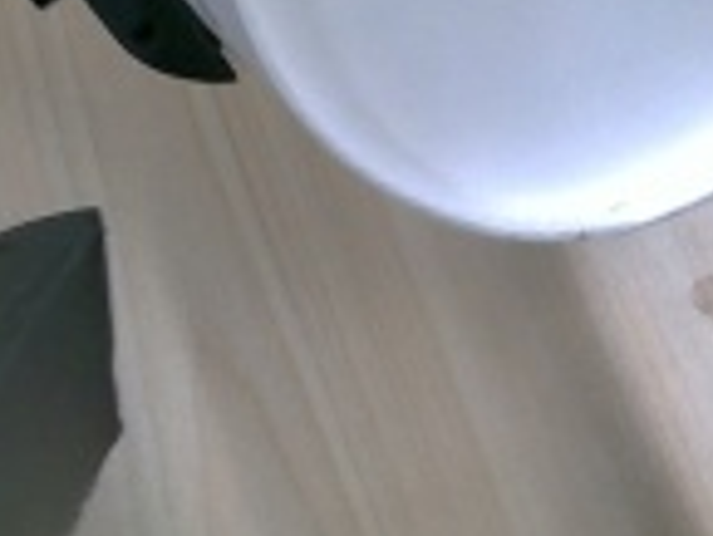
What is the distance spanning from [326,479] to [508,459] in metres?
0.029

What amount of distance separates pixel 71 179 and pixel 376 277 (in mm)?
60

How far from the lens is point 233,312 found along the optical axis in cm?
18.1

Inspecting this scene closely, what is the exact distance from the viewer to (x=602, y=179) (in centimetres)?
6.9

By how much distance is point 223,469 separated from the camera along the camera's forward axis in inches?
6.85

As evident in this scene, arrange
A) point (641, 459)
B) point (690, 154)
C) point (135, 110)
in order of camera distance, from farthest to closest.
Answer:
point (135, 110) → point (641, 459) → point (690, 154)

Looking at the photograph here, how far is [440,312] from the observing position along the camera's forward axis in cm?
17.4

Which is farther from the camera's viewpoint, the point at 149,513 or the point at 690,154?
the point at 149,513

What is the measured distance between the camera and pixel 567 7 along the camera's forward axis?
0.210 feet

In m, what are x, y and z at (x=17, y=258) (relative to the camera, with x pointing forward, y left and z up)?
(0.100, 0.031, 0.001)

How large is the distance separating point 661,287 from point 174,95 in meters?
0.092

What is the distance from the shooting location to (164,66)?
10.2cm

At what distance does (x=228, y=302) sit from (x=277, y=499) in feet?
0.110

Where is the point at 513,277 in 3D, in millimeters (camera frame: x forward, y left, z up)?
(174, -26, -1)

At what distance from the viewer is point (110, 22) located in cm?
9.9

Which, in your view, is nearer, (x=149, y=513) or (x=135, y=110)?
(x=149, y=513)

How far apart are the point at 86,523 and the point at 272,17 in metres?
0.134

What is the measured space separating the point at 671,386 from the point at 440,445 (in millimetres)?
37

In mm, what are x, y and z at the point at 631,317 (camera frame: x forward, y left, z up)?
(168, -44, -8)

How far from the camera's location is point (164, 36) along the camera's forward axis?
0.100m

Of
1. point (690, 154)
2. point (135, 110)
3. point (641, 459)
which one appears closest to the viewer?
point (690, 154)

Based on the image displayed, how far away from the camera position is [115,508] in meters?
0.176

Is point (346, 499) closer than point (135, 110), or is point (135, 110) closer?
point (346, 499)
